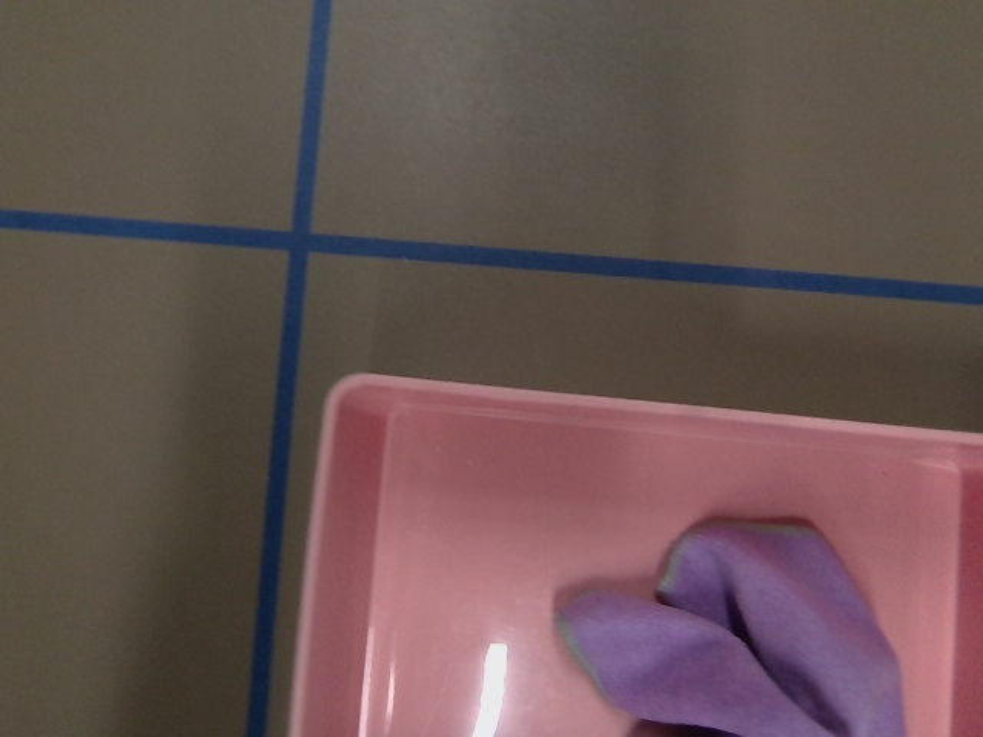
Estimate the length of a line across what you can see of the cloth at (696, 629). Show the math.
True span ≈ 15.8 cm
Opposite edges: (562, 629), (879, 629)
Span in the image = 879 − 562 = 317 px
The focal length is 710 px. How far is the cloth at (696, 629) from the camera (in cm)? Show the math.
Distance = focal length × true span ÷ span in the image = 710 × 15.8 ÷ 317 = 35.4 cm
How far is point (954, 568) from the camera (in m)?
0.363
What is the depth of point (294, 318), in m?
0.373
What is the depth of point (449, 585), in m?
0.361
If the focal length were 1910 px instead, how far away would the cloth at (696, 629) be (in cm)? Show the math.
Distance = focal length × true span ÷ span in the image = 1910 × 15.8 ÷ 317 = 95.2 cm
